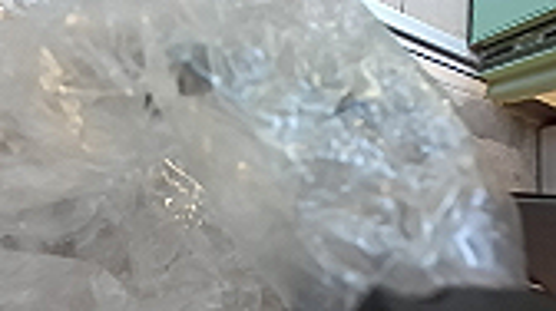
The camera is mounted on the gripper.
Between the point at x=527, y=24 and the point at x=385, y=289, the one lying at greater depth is the point at x=527, y=24.
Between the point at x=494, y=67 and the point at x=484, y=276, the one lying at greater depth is the point at x=494, y=67.
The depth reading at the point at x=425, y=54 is 40 in.
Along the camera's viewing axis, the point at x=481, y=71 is 44 in out.
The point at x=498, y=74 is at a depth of 42 in.
